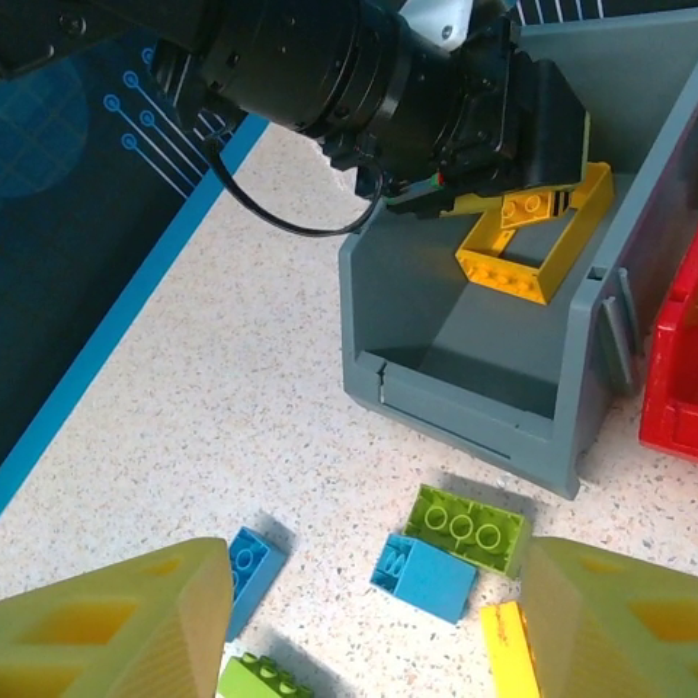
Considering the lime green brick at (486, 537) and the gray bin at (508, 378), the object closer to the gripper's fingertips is the lime green brick.
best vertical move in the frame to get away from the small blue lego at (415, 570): up
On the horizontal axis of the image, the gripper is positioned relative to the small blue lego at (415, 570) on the left.
